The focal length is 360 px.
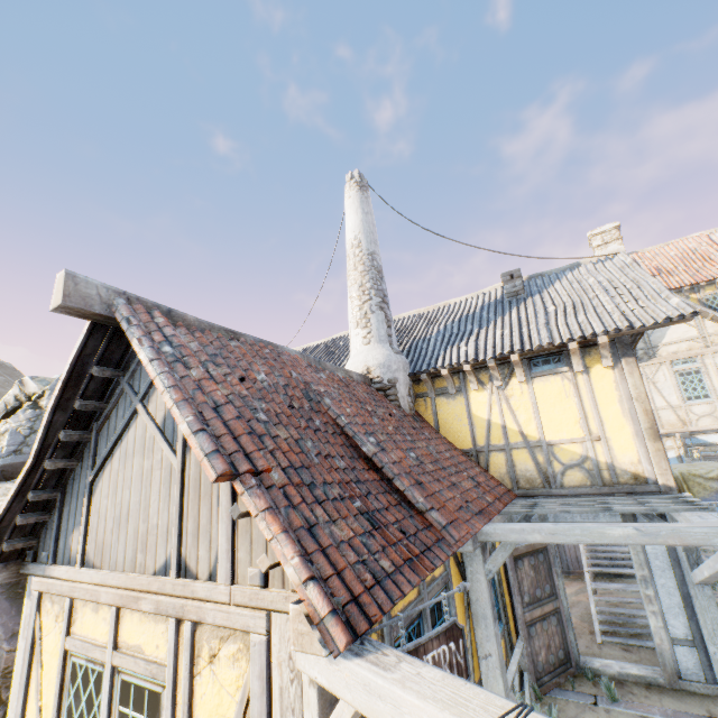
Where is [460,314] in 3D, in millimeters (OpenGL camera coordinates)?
(3014, 1315, -10656)

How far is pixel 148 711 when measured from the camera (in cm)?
283

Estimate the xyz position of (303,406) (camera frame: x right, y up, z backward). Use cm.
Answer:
(-72, -62, -464)

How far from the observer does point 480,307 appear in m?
10.4

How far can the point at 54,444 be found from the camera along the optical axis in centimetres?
399

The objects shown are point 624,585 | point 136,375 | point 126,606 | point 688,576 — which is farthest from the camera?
point 624,585

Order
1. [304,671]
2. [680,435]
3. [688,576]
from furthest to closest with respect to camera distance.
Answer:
1. [680,435]
2. [688,576]
3. [304,671]

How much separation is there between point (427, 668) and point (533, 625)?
6.09 m

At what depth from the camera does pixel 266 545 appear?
8.54ft

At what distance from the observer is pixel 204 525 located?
296cm

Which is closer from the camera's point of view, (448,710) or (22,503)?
(448,710)

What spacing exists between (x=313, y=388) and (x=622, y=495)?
5.99 metres

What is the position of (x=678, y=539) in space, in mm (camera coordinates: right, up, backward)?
(3478, -1962, -3912)

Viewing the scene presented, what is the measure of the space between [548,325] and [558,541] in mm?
4852

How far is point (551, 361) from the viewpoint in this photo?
764cm

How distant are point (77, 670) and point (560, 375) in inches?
331

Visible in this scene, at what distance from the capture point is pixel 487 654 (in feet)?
15.1

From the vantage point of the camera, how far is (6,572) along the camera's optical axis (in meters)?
4.21

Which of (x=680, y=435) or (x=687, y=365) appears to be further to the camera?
(x=687, y=365)

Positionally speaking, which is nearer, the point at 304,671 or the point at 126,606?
the point at 304,671

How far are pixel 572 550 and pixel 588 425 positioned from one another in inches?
268

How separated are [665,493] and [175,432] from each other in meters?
7.91

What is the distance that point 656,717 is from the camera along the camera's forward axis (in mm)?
5219
